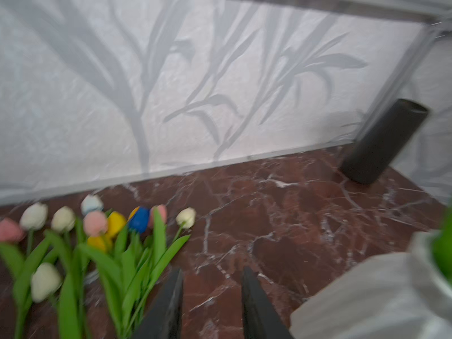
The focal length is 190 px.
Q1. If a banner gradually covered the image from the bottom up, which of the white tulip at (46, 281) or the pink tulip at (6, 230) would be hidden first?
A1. The white tulip

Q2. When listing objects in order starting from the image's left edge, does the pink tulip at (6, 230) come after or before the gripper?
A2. Before

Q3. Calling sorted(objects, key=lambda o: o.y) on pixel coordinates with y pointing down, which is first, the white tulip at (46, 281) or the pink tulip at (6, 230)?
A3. The pink tulip

